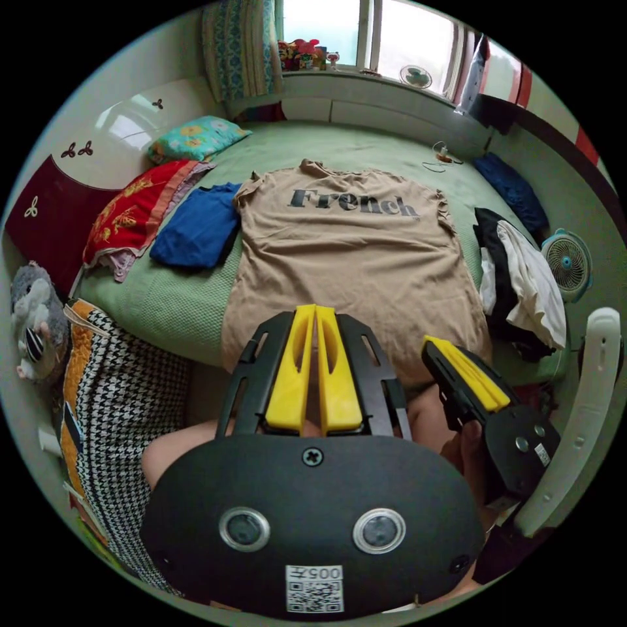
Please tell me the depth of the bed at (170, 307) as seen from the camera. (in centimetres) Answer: about 44.6 centimetres
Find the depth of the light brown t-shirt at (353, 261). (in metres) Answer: about 0.486 metres
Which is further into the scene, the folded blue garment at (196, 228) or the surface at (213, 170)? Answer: the surface at (213, 170)
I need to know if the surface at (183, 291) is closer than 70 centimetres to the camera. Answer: yes
